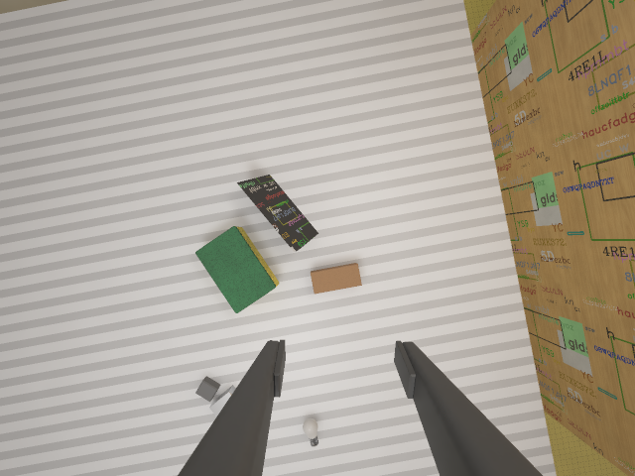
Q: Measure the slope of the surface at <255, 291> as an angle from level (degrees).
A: 0
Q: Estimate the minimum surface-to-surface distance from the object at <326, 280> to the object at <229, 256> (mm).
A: 49
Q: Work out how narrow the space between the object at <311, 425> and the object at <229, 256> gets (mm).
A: 184
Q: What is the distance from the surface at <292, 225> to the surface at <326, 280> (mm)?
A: 90
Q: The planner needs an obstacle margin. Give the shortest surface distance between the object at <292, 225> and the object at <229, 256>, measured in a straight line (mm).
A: 42
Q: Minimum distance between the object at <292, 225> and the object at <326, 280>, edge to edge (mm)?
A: 35
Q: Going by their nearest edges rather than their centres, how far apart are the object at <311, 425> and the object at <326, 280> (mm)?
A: 181
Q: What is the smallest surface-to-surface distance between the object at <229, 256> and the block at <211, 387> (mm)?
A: 114
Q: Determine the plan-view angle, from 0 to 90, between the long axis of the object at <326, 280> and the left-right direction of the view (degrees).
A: 11
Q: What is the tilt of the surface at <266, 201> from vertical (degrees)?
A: 30
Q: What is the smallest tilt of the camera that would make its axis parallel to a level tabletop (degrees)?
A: 89
